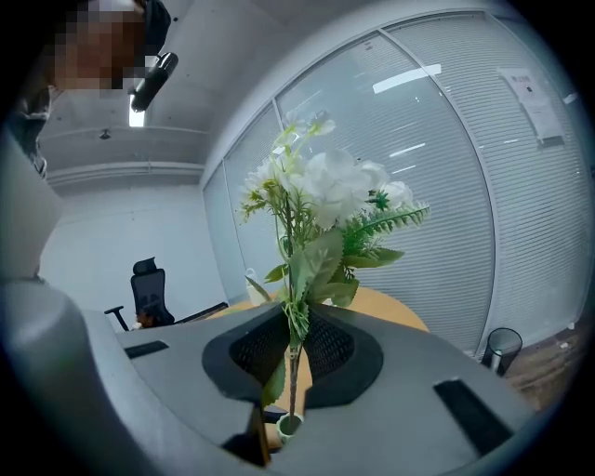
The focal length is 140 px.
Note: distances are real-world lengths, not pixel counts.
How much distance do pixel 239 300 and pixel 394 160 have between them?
243.4 centimetres

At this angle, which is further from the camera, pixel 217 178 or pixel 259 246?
pixel 217 178

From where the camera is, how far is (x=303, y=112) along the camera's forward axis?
867mm

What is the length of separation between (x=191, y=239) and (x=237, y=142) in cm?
180.2

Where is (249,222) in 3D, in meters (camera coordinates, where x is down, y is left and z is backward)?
(-0.127, 0.518, -1.465)

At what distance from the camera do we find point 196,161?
2.337 metres

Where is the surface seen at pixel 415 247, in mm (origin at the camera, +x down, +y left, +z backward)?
(70, -618, -611)

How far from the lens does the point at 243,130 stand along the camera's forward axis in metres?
1.330

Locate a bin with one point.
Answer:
(502, 350)

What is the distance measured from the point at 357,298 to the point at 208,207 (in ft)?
8.510

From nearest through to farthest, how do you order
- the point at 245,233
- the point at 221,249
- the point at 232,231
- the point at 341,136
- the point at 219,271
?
the point at 341,136, the point at 245,233, the point at 232,231, the point at 221,249, the point at 219,271

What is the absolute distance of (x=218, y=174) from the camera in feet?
6.045

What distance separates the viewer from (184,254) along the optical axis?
2.019 metres

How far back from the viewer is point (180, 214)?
6.837 feet

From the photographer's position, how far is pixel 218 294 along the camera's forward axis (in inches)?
89.36

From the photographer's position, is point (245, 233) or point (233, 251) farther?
point (233, 251)

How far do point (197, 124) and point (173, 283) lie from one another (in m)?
2.810

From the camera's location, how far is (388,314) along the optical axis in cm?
39.5
